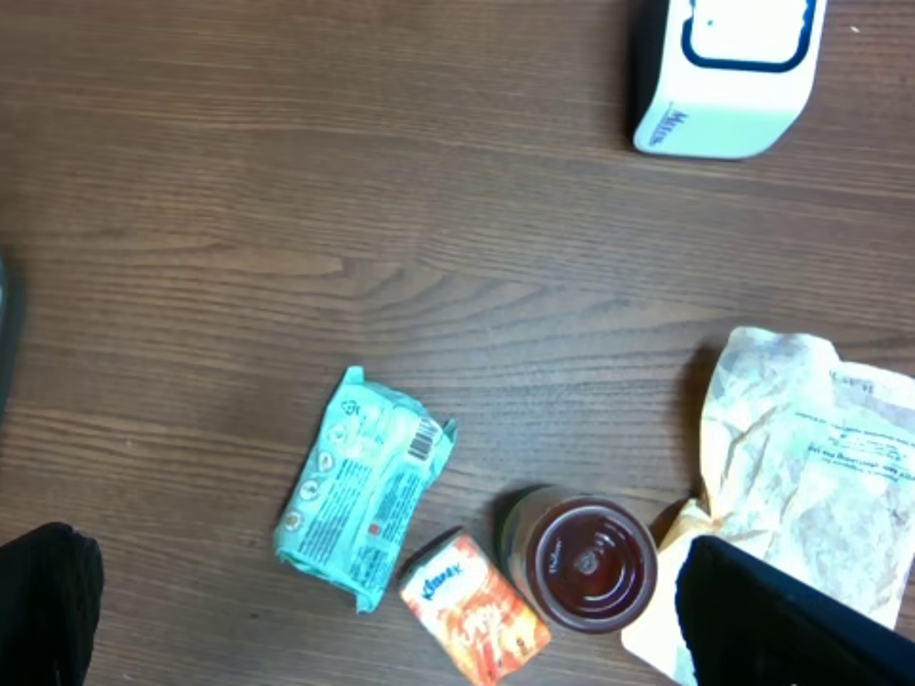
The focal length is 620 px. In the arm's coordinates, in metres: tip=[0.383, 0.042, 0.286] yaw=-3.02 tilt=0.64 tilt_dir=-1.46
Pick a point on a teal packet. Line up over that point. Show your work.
Teal packet: pixel (384, 446)
Going straight down, the gripper lands at: (377, 487)
Error right in the image: about 0.004 m
Error up in the image: about 0.024 m
Image right, in the arm's axes = (cos(yaw), sin(yaw)) = (cos(-3.02), sin(-3.02)) = (-0.993, -0.121)
Image up, in the arm's axes = (-sin(yaw), cos(yaw)) = (0.121, -0.993)
Move = error right * image right + error up * image up = 0.004 * (-0.993, -0.121) + 0.024 * (0.121, -0.993) = (-0.001, -0.024) m
Target = tip + move = (0.383, 0.042) + (-0.001, -0.024) = (0.382, 0.018) m
Length of the move = sqrt((-0.001)^2 + (-0.024)^2) = 0.024 m
Lined up before the move (within 0.02 m)? 0.024 >= 0.02, so no
